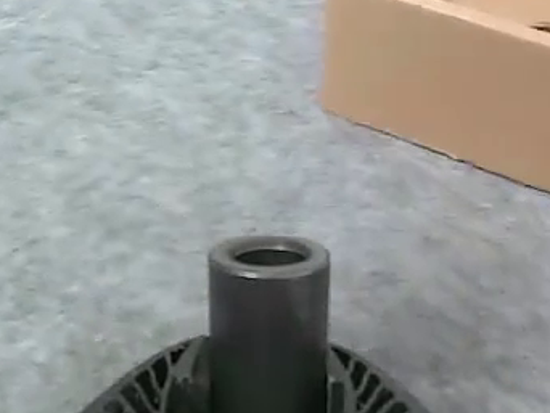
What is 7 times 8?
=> It's 56.
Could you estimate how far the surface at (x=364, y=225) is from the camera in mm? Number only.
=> 287
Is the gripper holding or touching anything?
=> No fingers or jaws can be clearly made out, and nothing is plainly being held.
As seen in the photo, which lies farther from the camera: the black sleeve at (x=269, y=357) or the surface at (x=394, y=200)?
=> surface at (x=394, y=200)
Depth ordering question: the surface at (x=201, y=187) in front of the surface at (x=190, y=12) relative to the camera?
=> Yes.
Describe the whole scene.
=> A mottled grey surface fills most of the view, and part of a tan cardboard box sits at the upper right. At the bottom centre is a dark grey cylinder with an open top, with a dark, curved, ribbed part on either side of it.
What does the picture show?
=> A dark, hollow-ended cylinder rises from a round, ribbed base in front of a mottled grey surface, with part of a cardboard box at the upper right.
